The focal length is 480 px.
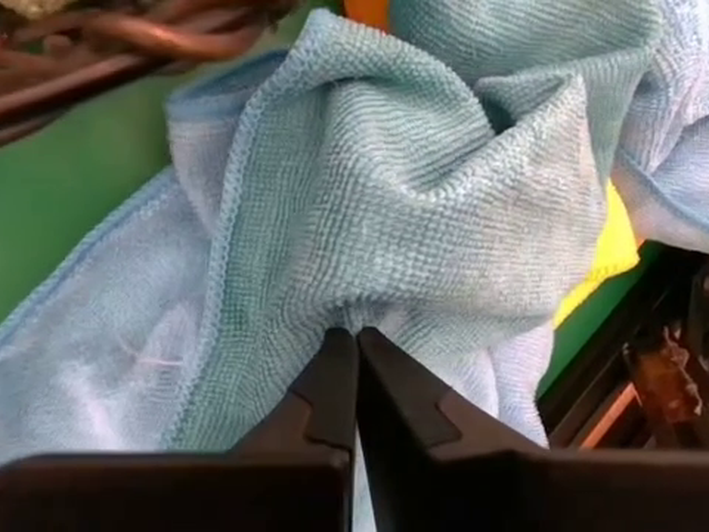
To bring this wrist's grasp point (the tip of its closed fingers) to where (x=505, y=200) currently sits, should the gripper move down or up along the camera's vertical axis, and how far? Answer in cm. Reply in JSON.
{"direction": "up", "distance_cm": 3.3}

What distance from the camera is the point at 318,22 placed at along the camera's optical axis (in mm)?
104

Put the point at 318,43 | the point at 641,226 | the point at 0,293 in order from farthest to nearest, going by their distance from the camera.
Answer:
the point at 641,226
the point at 0,293
the point at 318,43

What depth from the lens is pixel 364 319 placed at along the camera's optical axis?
10.6 centimetres

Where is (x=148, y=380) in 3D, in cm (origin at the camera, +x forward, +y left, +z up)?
(14.5, 6.5, -3.6)

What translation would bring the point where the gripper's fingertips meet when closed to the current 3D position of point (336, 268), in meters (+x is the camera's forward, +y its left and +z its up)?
(-0.006, 0.004, 0.018)

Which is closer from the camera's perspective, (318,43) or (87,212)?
(318,43)

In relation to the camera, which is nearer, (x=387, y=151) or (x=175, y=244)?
(x=387, y=151)

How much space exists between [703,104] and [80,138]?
0.756ft

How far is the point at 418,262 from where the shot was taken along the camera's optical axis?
0.350 ft

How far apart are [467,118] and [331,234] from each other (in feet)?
0.154

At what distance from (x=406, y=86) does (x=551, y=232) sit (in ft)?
0.174

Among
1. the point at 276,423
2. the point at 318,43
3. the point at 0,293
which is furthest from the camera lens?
the point at 0,293

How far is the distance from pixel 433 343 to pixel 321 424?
67 millimetres

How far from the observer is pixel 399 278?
10.6cm

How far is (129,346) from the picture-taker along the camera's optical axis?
0.482 ft

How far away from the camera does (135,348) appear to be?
14.7 centimetres

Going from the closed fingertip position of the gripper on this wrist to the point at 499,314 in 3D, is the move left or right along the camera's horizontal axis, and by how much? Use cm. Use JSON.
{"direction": "right", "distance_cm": 3.7}

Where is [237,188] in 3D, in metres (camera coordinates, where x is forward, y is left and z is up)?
(0.116, 0.029, 0.019)

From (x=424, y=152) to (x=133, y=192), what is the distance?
0.327 feet

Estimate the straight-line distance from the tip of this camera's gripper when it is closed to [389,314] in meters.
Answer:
0.010

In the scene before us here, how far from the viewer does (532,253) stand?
126mm

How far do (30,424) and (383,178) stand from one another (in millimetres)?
129

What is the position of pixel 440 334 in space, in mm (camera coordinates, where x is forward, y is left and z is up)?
(124, -21, -17)

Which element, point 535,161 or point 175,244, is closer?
point 535,161

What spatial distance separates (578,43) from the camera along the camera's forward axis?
15.7 centimetres

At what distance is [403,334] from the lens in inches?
4.63
